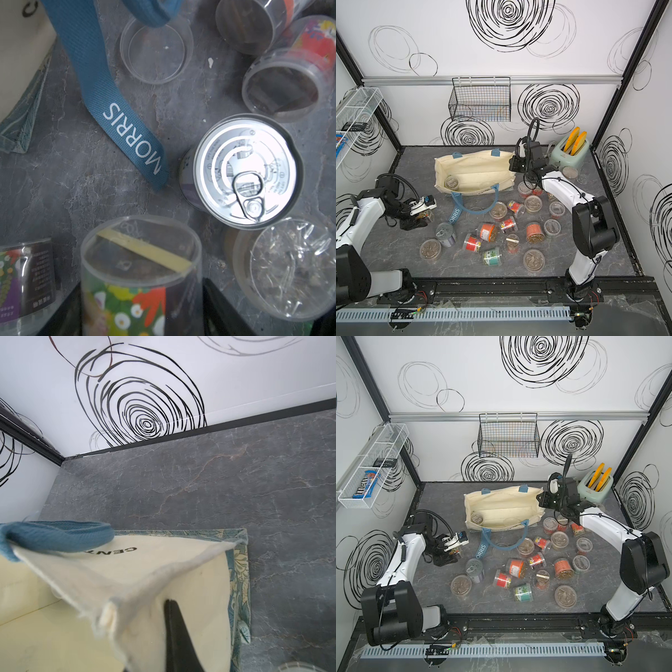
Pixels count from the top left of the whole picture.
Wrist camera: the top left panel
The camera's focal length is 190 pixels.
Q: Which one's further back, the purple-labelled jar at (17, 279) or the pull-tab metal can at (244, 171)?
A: The purple-labelled jar is the farther one.
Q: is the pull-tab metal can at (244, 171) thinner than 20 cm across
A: Yes.
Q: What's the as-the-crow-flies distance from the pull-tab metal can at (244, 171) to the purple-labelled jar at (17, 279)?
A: My estimate is 205 mm.
